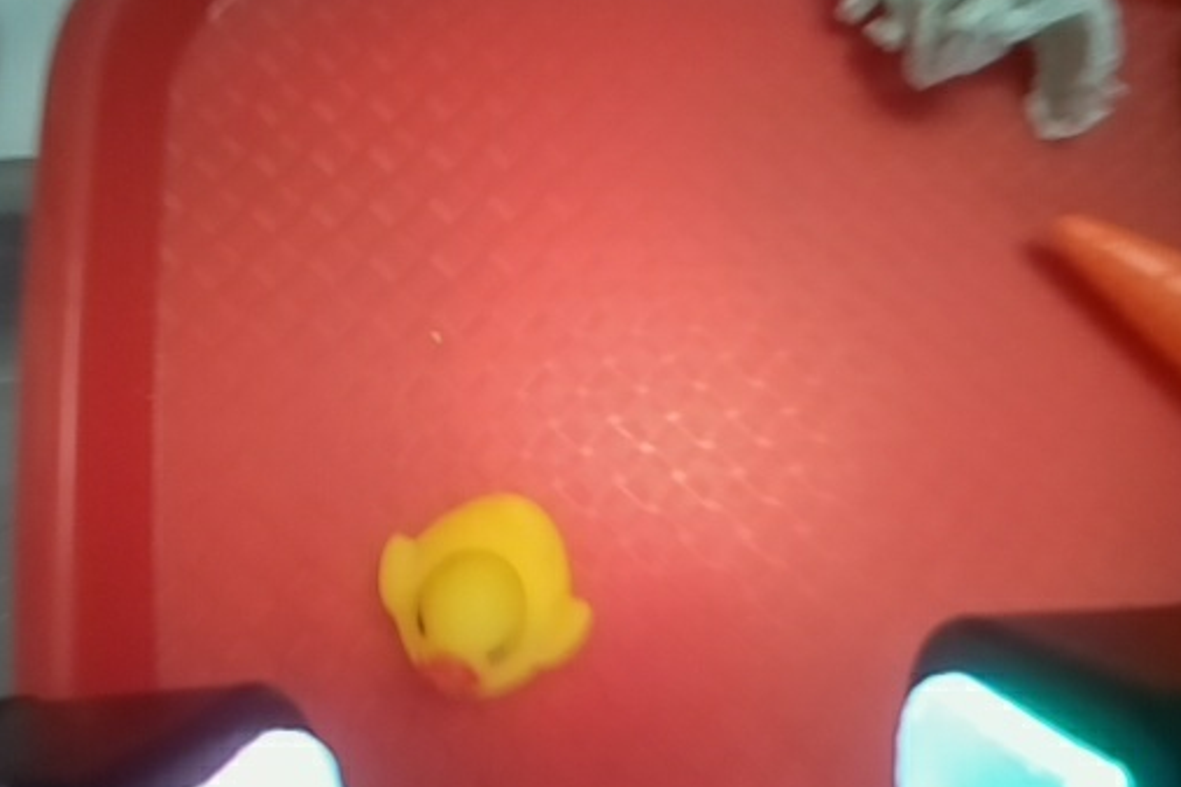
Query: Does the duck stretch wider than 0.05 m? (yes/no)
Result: no
